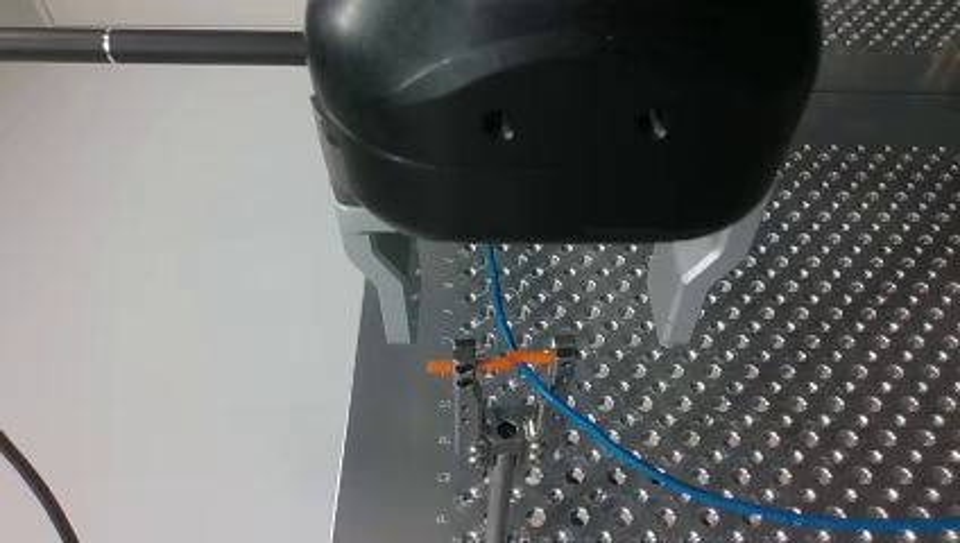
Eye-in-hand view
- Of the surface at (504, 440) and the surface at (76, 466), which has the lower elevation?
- The surface at (76, 466).
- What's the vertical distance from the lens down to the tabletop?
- 30.1 cm.
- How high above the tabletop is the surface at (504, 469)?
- 9.6 cm.
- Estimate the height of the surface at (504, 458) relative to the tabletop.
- 10.5 cm.
